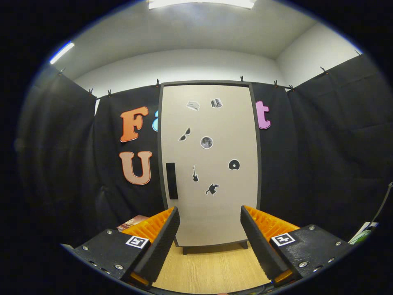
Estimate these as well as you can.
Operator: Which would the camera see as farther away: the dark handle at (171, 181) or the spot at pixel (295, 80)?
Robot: The spot at pixel (295, 80) is deeper.
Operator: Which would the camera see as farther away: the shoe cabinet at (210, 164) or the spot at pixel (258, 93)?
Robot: The spot at pixel (258, 93) is deeper.
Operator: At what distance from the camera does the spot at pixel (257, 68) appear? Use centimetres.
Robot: Close to 139.1 cm.
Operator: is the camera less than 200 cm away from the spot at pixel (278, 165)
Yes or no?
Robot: Yes
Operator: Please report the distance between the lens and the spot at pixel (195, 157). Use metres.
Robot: Depth: 0.480 m.
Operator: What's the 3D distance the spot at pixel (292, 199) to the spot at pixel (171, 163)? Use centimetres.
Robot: Close to 118.5 cm.
